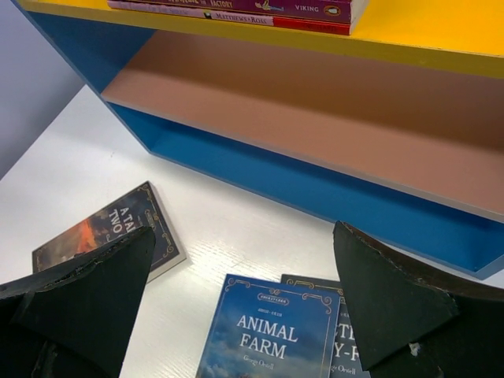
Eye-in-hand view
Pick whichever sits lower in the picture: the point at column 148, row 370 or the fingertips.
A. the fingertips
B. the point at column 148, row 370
B. the point at column 148, row 370
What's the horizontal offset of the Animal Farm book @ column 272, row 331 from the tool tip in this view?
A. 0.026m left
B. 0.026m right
B. 0.026m right
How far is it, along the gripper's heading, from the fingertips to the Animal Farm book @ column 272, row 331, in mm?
18mm
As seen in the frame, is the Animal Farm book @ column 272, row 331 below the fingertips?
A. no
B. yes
B. yes
